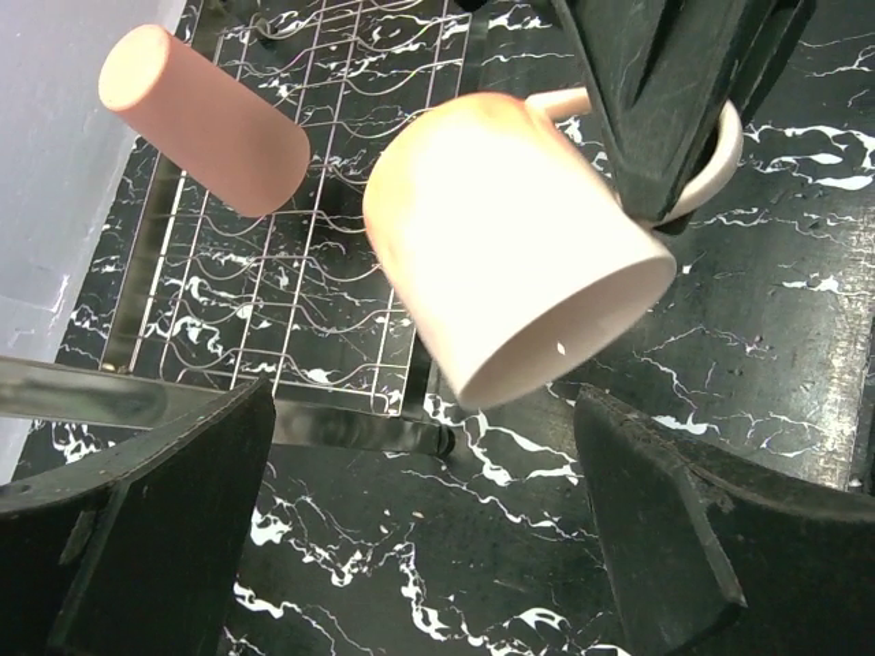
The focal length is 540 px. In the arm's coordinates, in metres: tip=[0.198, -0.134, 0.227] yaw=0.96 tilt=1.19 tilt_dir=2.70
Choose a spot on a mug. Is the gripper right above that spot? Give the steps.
Mug: pixel (517, 265)
Spot straight below the gripper: (559, 448)
Error right in the picture ≈ 0.027 m (as if seen from straight overhead; perspective puts the point's pixel left of the landing spot)
Error up in the picture ≈ 0.038 m
Picture right, in the arm's axes = (cos(yaw), sin(yaw)) = (cos(0.96), sin(0.96)) = (0.574, 0.819)
Picture up, in the arm's axes = (-sin(yaw), cos(yaw)) = (-0.819, 0.574)
Move = error right * picture right + error up * picture up = 0.027 * (0.574, 0.819) + 0.038 * (-0.819, 0.574) = (-0.016, 0.044) m
Goal = tip + move = (0.198, -0.134) + (-0.016, 0.044) = (0.182, -0.090) m
Length of the move = sqrt((-0.016)^2 + 0.044^2) = 0.047 m
Lined up (within 0.02 m)? 0.047 >= 0.02, so no
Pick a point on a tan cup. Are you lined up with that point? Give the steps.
Tan cup: pixel (213, 129)
Spot straight below the gripper: (559, 448)
Error right in the picture ≈ -0.188 m
Error up in the picture ≈ 0.200 m
Picture right, in the arm's axes = (cos(yaw), sin(yaw)) = (cos(0.96), sin(0.96)) = (0.574, 0.819)
Picture up, in the arm's axes = (-sin(yaw), cos(yaw)) = (-0.819, 0.574)
Move = error right * picture right + error up * picture up = -0.188 * (0.574, 0.819) + 0.200 * (-0.819, 0.574) = (-0.272, -0.039) m
Goal = tip + move = (0.198, -0.134) + (-0.272, -0.039) = (-0.074, -0.173) m
Length of the move = sqrt((-0.272)^2 + (-0.039)^2) = 0.275 m
Lined up (within 0.02 m)? 0.275 >= 0.02, so no
